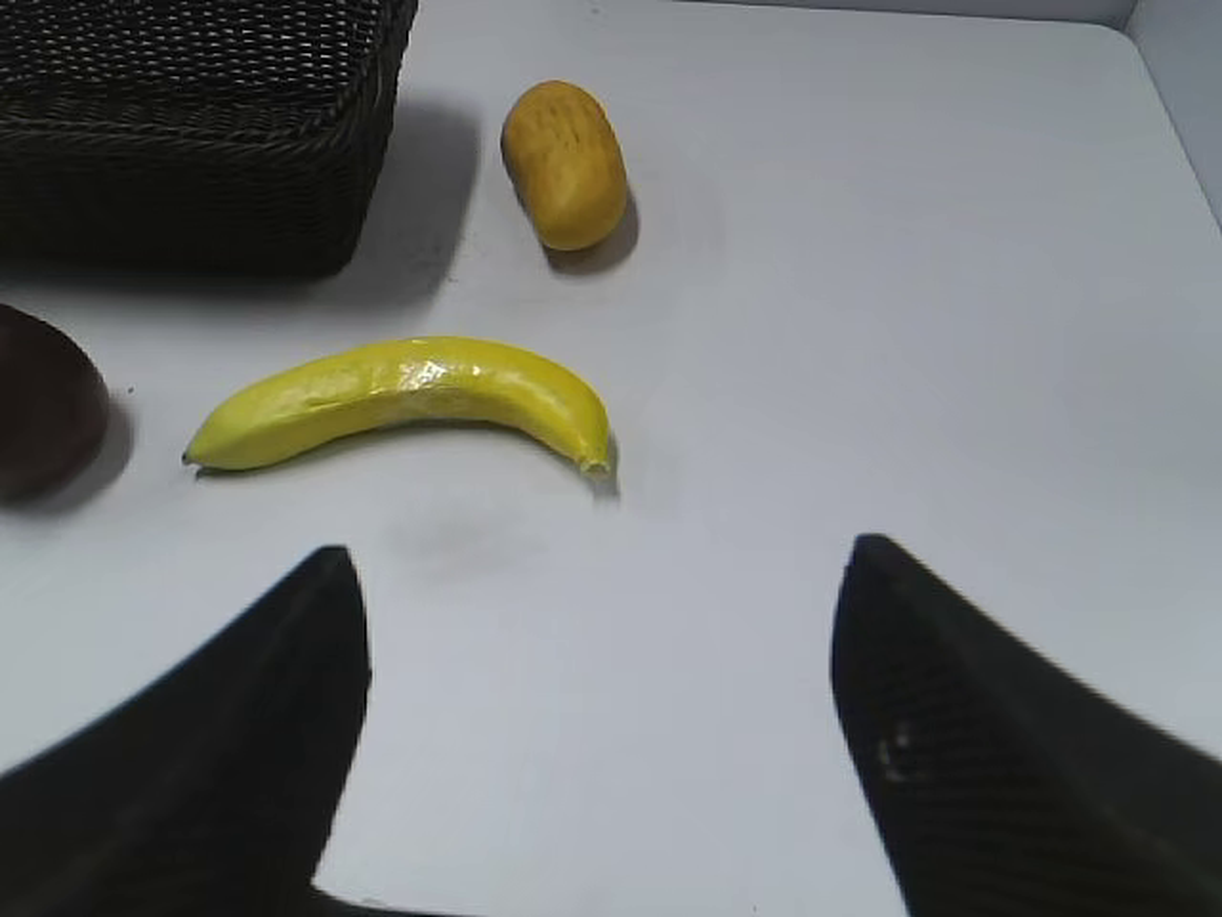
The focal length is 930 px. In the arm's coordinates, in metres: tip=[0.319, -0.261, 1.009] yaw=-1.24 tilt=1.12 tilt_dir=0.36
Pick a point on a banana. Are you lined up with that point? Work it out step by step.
Banana: pixel (405, 398)
Where the gripper would land if lowered vertically: below the picture
Error right in the picture ≈ -0.096 m
Error up in the picture ≈ 0.222 m
Picture right, in the arm's axes = (cos(yaw), sin(yaw)) = (cos(-1.24), sin(-1.24)) = (0.325, -0.946)
Picture up, in the arm's axes = (-sin(yaw), cos(yaw)) = (0.946, 0.325)
Move = error right * picture right + error up * picture up = -0.096 * (0.325, -0.946) + 0.222 * (0.946, 0.325) = (0.179, 0.163) m
New position = tip + move = (0.319, -0.261) + (0.179, 0.163) = (0.498, -0.098) m
Length of the move = sqrt(0.179^2 + 0.163^2) = 0.242 m
Lined up (within 0.02 m)? 0.242 >= 0.02, so no
